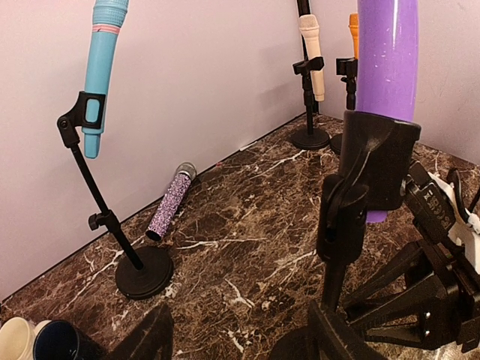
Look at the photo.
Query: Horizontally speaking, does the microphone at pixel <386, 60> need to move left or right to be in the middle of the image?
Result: left
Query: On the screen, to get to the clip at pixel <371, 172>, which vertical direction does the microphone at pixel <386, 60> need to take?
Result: down
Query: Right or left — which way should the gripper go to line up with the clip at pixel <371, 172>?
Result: right
